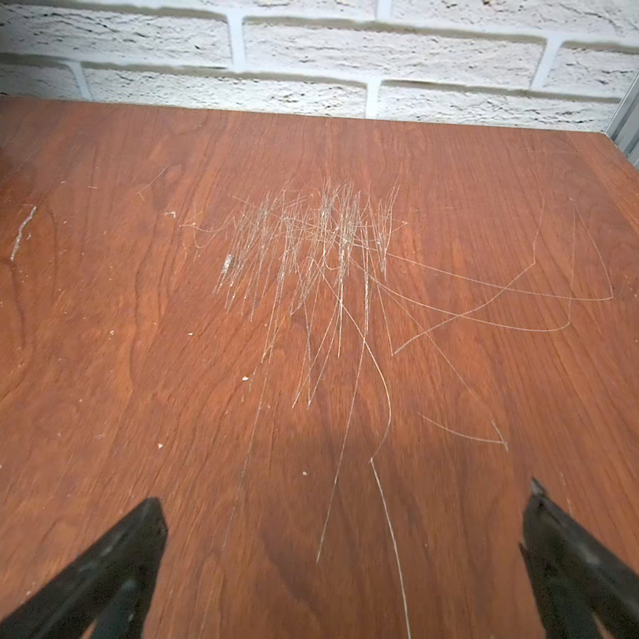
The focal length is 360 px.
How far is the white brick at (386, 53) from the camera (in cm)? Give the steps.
Physical span ≈ 27.5 cm
Edges: (246, 44), (536, 63)
Span in pixels = √((536 − 246)² + (63 − 44)²) = 291 px
Depth = focal length × physical span ÷ span in pixels = 360 × 27.5 ÷ 291 = 34.0 cm
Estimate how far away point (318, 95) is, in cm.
36.1
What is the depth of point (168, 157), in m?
0.295
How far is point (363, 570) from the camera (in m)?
0.135
